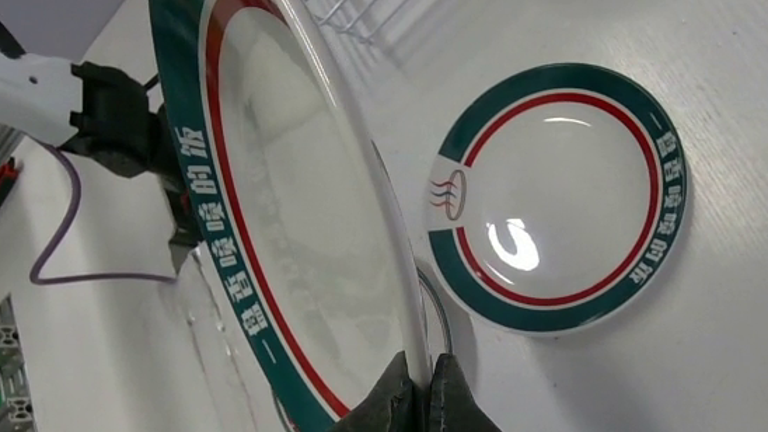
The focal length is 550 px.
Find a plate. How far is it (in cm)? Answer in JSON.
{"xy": [558, 184], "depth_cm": 41.5}
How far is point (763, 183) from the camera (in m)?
0.347
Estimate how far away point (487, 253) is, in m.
0.440
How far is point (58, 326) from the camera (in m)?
0.772
